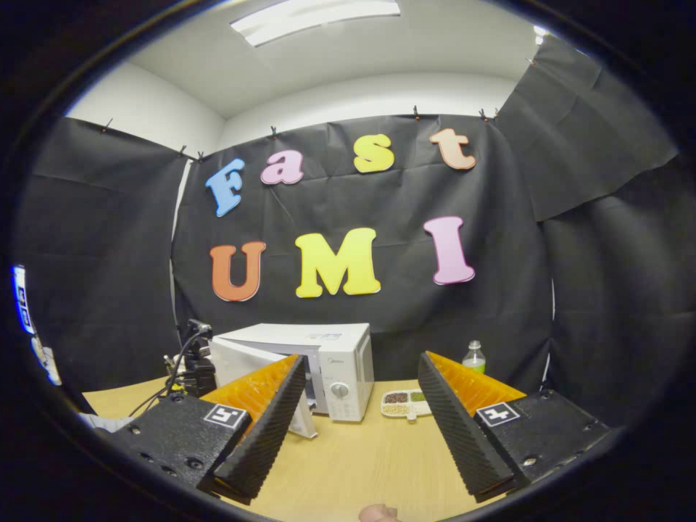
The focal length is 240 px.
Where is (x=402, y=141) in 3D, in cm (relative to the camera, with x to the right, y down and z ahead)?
(25.9, -65.8, 95.4)

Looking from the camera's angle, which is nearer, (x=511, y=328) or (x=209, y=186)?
(x=511, y=328)

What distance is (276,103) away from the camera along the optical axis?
153.0cm

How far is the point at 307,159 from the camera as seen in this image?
1.031 meters

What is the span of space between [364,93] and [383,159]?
98.7 cm

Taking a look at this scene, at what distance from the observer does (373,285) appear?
88.3cm

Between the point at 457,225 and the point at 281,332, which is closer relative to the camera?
the point at 281,332

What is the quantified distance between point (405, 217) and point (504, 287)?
51.9 cm

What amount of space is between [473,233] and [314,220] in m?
0.666

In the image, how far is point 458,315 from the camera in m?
0.787

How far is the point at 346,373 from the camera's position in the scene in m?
0.460

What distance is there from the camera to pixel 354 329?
659mm

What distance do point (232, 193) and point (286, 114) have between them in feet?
3.378

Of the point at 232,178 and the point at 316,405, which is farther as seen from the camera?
the point at 232,178

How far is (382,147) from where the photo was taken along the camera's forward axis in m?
0.965

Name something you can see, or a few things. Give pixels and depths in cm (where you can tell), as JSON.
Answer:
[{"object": "door", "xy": [249, 359]}, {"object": "small divided dish", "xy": [405, 404], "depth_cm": 52.1}, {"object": "white microwave", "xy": [340, 359], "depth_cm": 46.5}]

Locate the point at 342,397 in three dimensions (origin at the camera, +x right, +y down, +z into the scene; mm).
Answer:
(-15, 363, 455)

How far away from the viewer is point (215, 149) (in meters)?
1.586
